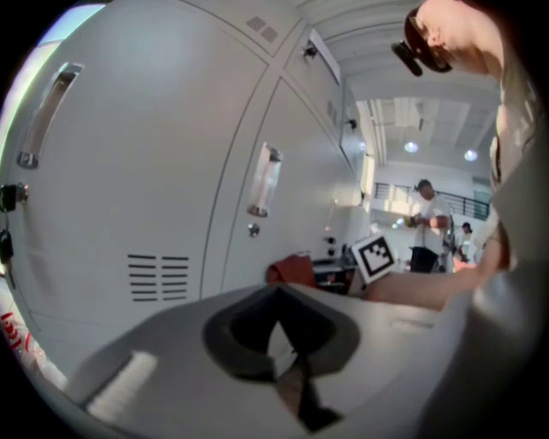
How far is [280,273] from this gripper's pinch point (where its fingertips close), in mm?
129

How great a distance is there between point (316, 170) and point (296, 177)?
0.278 ft

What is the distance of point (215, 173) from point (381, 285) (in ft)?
0.993

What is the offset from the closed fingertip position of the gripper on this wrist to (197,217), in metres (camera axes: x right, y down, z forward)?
(-0.096, -0.057, 0.024)

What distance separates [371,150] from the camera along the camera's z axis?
430.3cm

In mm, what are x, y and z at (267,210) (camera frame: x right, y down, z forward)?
(-13, -16, 206)

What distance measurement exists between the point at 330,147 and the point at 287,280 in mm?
363

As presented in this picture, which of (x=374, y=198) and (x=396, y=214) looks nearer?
(x=396, y=214)

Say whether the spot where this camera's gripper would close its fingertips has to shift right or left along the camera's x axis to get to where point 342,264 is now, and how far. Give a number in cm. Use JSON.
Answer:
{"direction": "right", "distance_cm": 10.7}

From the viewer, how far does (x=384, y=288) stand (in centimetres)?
16.8

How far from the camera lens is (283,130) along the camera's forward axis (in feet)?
0.645

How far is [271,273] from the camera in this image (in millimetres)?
233

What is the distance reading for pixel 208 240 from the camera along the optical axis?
0.147m

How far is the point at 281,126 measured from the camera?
19.1 centimetres

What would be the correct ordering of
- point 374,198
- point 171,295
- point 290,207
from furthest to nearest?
point 374,198, point 290,207, point 171,295

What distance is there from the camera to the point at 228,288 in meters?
0.179

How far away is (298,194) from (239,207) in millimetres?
132

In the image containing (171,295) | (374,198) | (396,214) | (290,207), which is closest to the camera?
(171,295)

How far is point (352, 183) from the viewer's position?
1.796ft

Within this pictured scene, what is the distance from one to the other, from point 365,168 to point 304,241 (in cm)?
624.8

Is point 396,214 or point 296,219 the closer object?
point 296,219

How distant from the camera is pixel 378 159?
468.9 centimetres

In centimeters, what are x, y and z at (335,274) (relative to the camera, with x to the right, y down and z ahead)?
(10.5, 9.5, 20.5)

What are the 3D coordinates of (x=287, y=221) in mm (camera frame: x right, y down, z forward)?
(24, 3, 249)

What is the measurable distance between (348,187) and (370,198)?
5.652 metres

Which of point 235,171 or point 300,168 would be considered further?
point 300,168

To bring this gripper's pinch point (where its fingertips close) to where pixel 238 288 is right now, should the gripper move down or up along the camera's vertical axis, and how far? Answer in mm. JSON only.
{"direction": "down", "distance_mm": 59}
